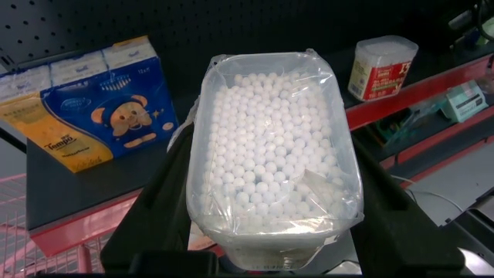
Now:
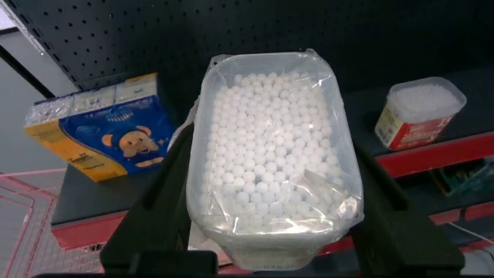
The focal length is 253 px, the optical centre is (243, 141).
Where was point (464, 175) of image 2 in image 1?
[396, 126]
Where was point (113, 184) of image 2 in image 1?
[98, 172]
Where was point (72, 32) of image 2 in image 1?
out of view
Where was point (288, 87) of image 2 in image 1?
moved
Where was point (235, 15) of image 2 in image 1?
out of view
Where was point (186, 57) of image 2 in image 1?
[150, 29]
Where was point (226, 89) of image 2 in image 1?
moved
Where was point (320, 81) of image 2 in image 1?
on the gripper
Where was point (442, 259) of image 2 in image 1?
on the gripper
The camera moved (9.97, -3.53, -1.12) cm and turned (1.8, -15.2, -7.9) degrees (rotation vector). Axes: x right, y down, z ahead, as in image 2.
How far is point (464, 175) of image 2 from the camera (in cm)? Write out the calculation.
Same point in image 1: (396, 126)
Lens distortion: too large to triangulate
Depth by eye: about 67.2 cm
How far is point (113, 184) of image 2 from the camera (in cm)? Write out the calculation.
Same point in image 1: (98, 172)
Lens distortion: small
Without the rotation = (98, 172) rotated by (-1.8, 15.2, 7.9) degrees = (174, 163)
Shift in x = 174 - 113 = 61 px
Pixels from centre = 174 - 243 = -69 px
Depth = (focal length * move right - pixels from centre * move ahead) / shift = (253 * 9.97 - (-69) * (-1.12)) / 61 = (2522.41 - 77.28) / 61 = 2445.13 / 61 = 40.1 cm
